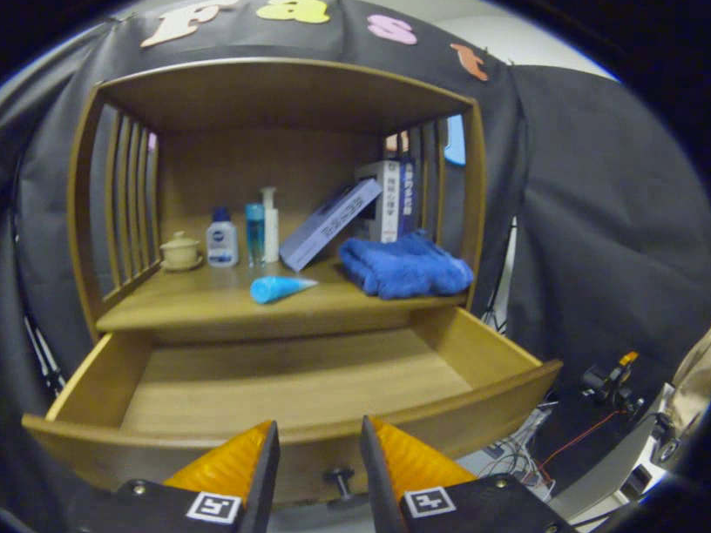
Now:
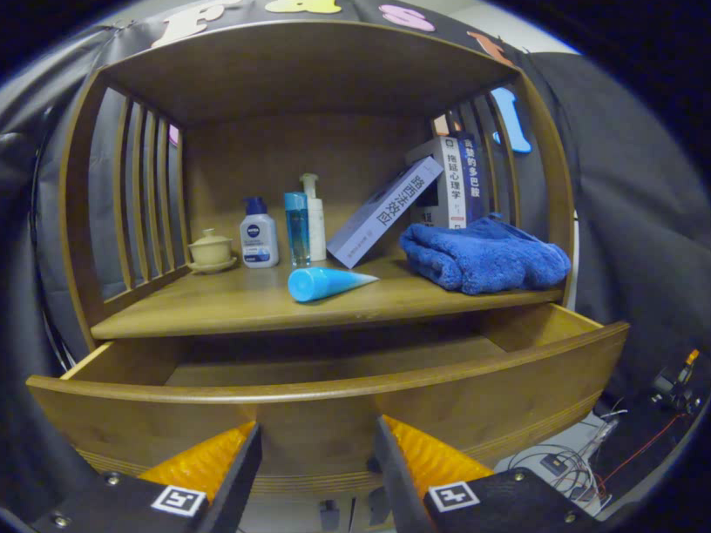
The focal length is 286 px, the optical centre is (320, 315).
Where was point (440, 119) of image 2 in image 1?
[392, 138]
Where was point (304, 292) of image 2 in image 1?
[262, 296]
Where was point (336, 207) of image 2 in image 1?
[289, 215]
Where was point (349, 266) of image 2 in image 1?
[297, 269]
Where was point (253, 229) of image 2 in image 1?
[218, 235]
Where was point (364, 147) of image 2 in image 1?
[319, 162]
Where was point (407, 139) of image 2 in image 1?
[360, 154]
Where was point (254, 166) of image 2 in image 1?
[221, 176]
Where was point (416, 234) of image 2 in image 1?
[351, 247]
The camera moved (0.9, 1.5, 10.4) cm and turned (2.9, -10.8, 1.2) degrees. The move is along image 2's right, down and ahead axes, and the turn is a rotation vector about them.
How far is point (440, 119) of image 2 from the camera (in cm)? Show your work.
Match in image 1: (392, 138)
Lens distortion: too large to triangulate
Depth by eye: about 43.3 cm
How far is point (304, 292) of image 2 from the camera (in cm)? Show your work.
Match in image 1: (262, 296)
Lens distortion: small
Corrected for the turn = (262, 296) rotated by (-2.9, 10.8, -1.2) degrees = (317, 311)
Parallax in y = 311 - 292 = 19 px
Pixels from centre = 311 - 315 = -4 px
Depth = (focal length * move down - pixels from centre * move ahead) / parallax = (286 * 1.5 - (-4) * 10.4) / 19 = (429 - (-41.6)) / 19 = 470.6 / 19 = 24.8 cm
